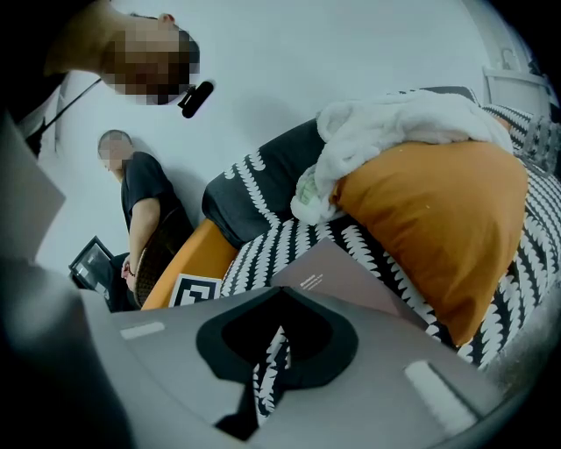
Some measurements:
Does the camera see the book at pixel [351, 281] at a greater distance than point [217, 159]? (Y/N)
N.
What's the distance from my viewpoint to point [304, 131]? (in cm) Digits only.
38.9
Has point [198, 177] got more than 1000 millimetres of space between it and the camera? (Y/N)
N.
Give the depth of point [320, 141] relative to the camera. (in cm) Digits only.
38.0
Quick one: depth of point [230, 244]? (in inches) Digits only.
21.7
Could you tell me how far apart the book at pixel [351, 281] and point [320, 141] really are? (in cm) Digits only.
39.8
